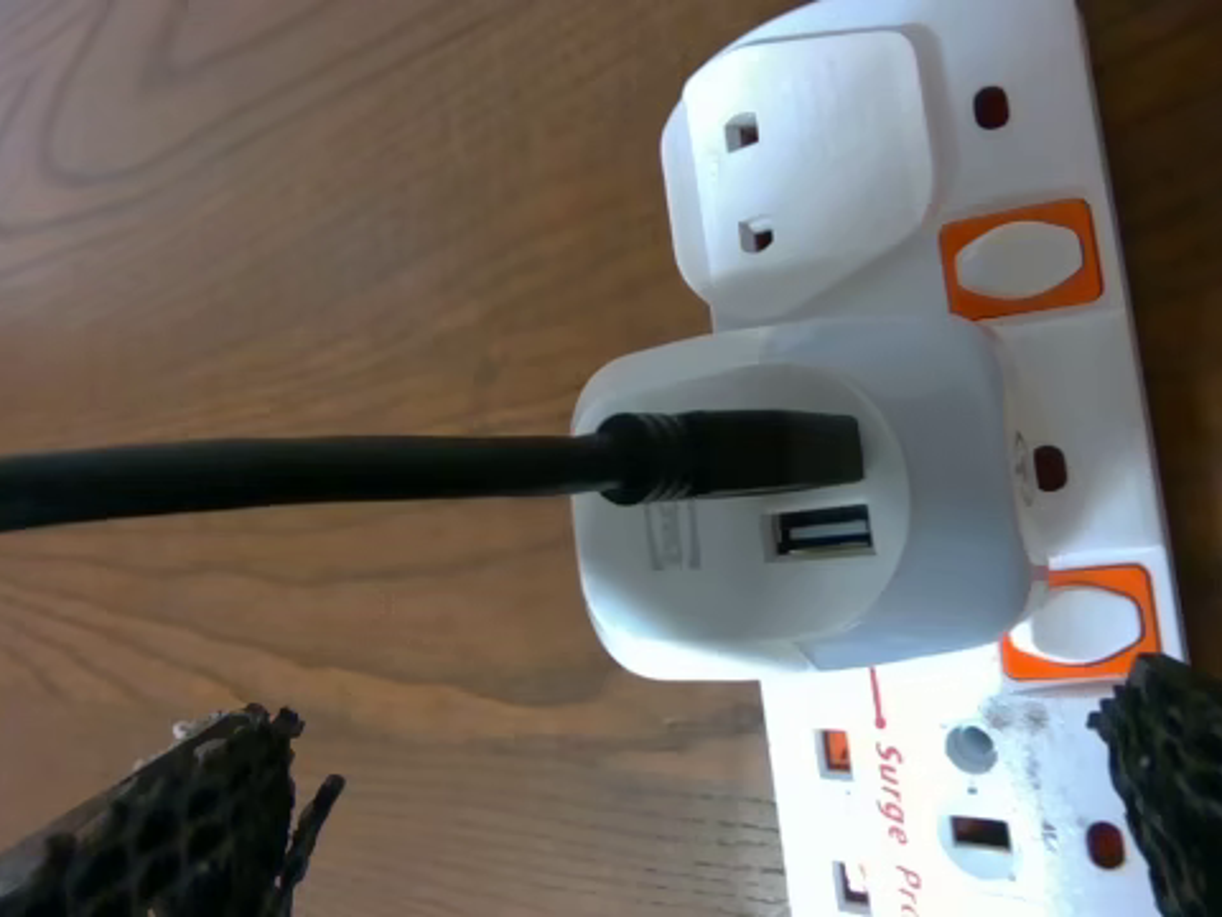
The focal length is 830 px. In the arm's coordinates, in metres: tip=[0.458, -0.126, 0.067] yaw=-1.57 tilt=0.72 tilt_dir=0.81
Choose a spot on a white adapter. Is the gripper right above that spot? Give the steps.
White adapter: at (780, 546)
Spot straight below the gripper: (841, 670)
Gap right in the picture ≈ 0.005 m, ignoring height (the point only appears left of the landing spot because of the viewpoint)
Gap up in the picture ≈ 0.024 m
Picture right, in the arm's axes = (cos(yaw), sin(yaw)) = (cos(-1.57), sin(-1.57)) = (0.001, -1.000)
Picture up, in the arm's axes = (-sin(yaw), cos(yaw)) = (1.000, 0.001)
Move = gap right × picture right + gap up × picture up = 0.005 × (0.001, -1.000) + 0.024 × (1.000, 0.001) = (0.024, -0.005) m
New position = tip + move = (0.458, -0.126) + (0.024, -0.005) = (0.482, -0.131) m
Distance to move = √(0.024² + (-0.005)²) = 0.025 m
Lined up (within 0.02 m)? 0.025 ≥ 0.02, so no
